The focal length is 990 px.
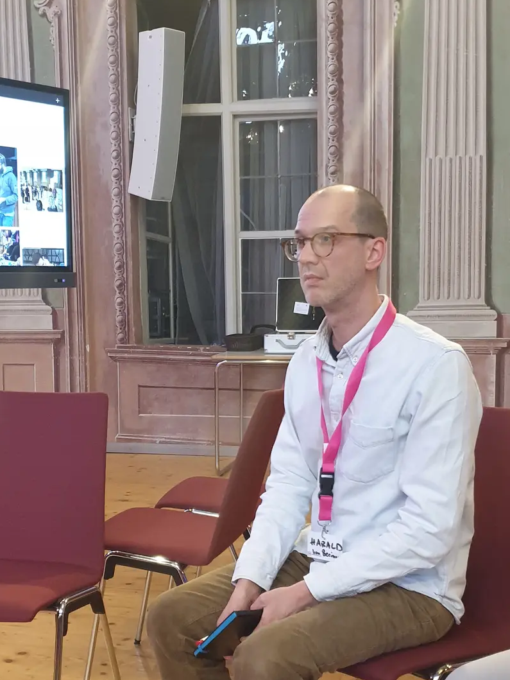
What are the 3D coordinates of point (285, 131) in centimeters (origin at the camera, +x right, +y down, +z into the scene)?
(19, -133, 651)

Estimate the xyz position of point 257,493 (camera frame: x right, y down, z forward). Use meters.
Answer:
(0.01, 0.40, 2.61)

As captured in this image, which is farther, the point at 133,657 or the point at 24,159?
the point at 24,159

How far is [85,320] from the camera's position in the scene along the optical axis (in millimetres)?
6485

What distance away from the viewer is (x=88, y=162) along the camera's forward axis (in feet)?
21.3

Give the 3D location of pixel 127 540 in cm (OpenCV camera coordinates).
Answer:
(-35, 55, 268)

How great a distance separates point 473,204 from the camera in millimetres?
5909

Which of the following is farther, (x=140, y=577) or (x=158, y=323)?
(x=158, y=323)

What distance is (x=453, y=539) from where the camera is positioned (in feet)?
6.22

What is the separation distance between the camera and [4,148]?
443 centimetres

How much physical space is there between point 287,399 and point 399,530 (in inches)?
16.9

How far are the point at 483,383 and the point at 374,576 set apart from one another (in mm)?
4246

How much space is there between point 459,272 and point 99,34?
8.85 ft

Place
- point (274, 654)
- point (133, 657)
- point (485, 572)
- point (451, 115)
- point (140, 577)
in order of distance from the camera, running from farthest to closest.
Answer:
point (451, 115) > point (140, 577) > point (133, 657) > point (485, 572) > point (274, 654)

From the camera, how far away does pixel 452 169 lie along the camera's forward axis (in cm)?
593

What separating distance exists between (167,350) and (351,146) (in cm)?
169

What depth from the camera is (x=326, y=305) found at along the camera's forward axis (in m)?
2.03

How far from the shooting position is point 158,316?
263 inches

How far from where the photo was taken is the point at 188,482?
3.42 meters

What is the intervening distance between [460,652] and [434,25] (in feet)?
15.5

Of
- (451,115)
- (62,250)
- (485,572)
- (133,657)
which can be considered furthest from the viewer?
(451,115)

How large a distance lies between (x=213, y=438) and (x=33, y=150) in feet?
8.06

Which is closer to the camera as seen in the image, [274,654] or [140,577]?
[274,654]
